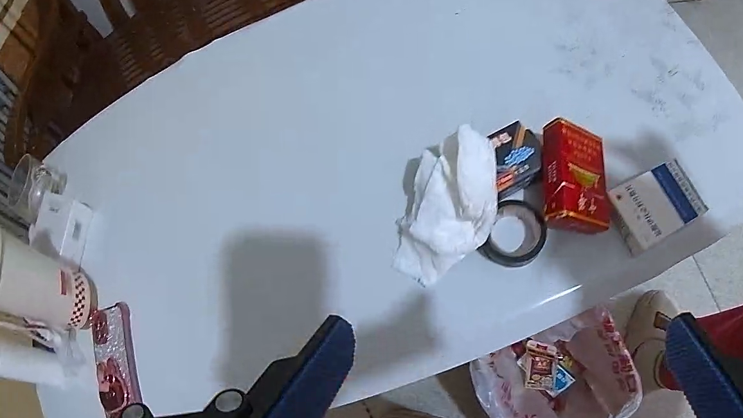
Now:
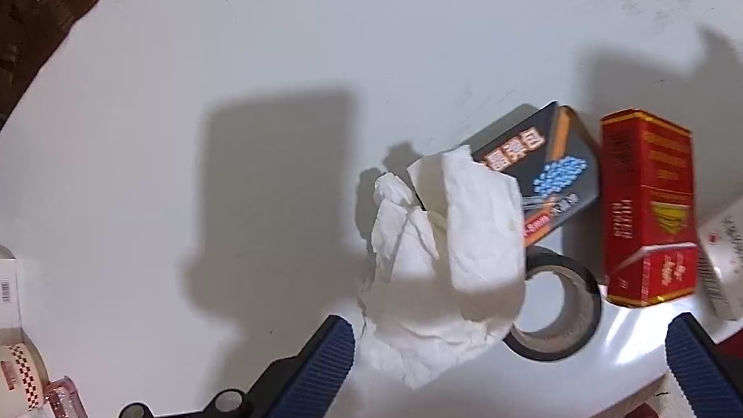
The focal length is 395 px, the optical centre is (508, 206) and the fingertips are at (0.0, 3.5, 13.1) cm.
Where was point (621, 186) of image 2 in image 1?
[551, 156]
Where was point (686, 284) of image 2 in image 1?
[600, 219]
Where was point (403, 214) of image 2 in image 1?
[435, 160]
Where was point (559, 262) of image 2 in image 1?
[520, 204]
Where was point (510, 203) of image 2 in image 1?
[488, 151]
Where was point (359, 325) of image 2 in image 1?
[396, 244]
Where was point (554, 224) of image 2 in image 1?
[515, 180]
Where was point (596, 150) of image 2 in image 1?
[540, 144]
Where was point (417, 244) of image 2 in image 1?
[440, 174]
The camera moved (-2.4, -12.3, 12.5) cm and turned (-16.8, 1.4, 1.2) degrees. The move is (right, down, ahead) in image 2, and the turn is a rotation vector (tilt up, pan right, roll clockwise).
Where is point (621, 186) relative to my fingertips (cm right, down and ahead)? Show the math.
Match in image 1: (551, 156)
Lens distortion: small
With the camera's turn undone = (551, 156) rotated by (16.8, -1.4, -1.2) degrees = (542, 29)
Disparity in y = 29 - 186 = -157 px
Pixels from centre = 29 - 206 = -177 px
Depth = (focal length * move down - pixels from centre * move ahead) / disparity = (395 * (-12.3) - (-177) * 12.5) / (-157) = (-4858.5 - (-2212.5)) / (-157) = -2646 / (-157) = 16.9 cm
Right of the camera ≈ 5.0 cm
Down from the camera ≈ -0.9 cm
Offset = (right, down, depth) - fingertips = (5.0, -0.9, 16.9) - (0.0, 3.5, 13.1) = (5.0, -4.4, 3.8) cm
If I closed now, would that point be between the fingertips? no
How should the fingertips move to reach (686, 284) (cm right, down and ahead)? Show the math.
Match in image 1: (600, 219)
Lens distortion: large, but it has little effect on this depth
With the camera's turn undone = (600, 219) rotated by (16.8, -1.4, -1.2) degrees = (592, 99)
Disparity in y = 99 - 284 = -185 px
Pixels from centre = 99 - 206 = -107 px
Depth = (focal length * move down - pixels from centre * move ahead) / disparity = (395 * (-12.3) - (-107) * 12.5) / (-185) = (-4858.5 - (-1337.5)) / (-185) = -3521 / (-185) = 19.0 cm
Right of the camera ≈ 9.3 cm
Down from the camera ≈ 4.1 cm
Offset = (right, down, depth) - fingertips = (9.3, 4.1, 19.0) - (0.0, 3.5, 13.1) = (9.3, 0.6, 5.9) cm
If I closed now, would that point be between the fingertips? no
